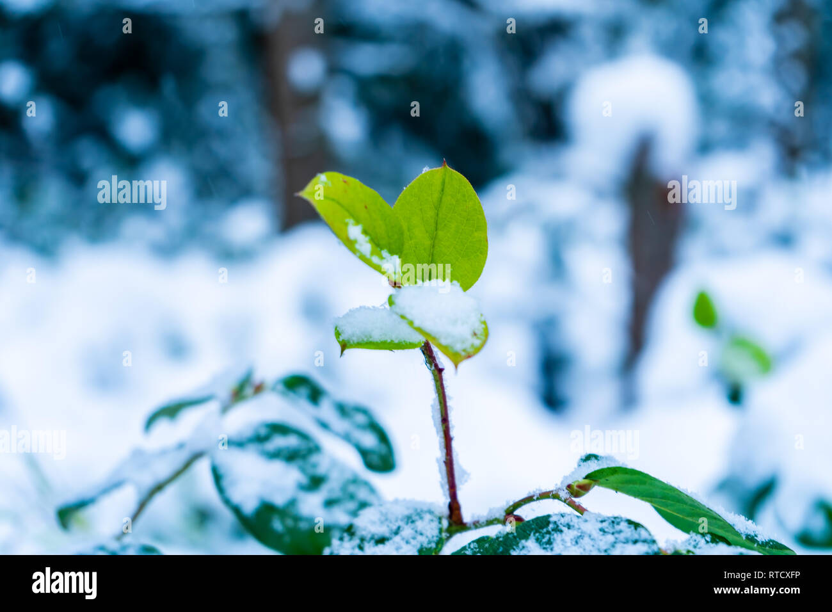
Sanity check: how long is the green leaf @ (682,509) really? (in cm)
approximately 8.5 centimetres
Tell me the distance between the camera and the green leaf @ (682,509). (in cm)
approximately 23.1 centimetres
